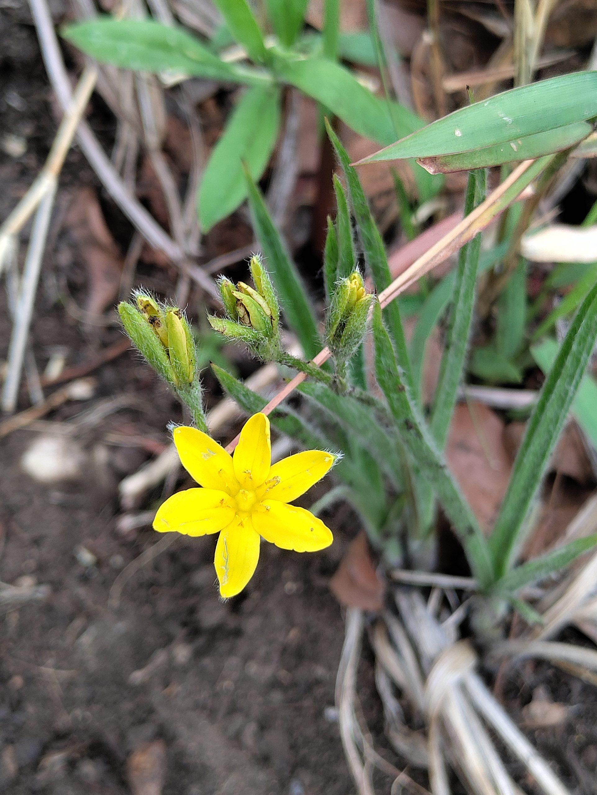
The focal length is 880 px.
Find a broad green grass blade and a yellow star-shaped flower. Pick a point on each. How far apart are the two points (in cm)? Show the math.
Broad green grass blade: pixel (428, 454), depth ≈ 15.4 cm
Yellow star-shaped flower: pixel (244, 500), depth ≈ 14.6 cm
Difference across the image ≈ 3.2 cm
Depth difference = 15.4 - 14.6 = 0.8 cm
Distance = sqrt(difference across the image^2 + depth difference^2) = sqrt(3.2^2 + 0.8^2) = 3.3 cm
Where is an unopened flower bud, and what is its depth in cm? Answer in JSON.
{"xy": [347, 315], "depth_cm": 13.5}
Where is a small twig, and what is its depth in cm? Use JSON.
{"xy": [433, 579], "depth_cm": 19.9}
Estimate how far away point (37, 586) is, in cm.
21.6
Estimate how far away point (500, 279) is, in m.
0.211
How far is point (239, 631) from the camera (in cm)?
20.6
